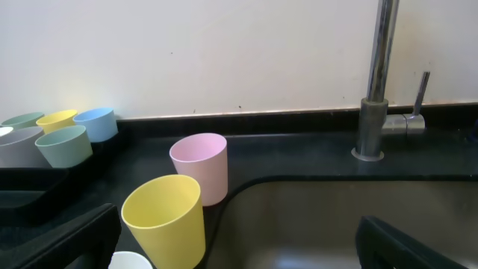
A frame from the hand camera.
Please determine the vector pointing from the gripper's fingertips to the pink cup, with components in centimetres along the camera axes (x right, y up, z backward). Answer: -4.7, -0.3, -20.1
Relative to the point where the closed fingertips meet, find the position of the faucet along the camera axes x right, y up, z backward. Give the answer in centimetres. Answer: 20.1, 11.3, -25.5
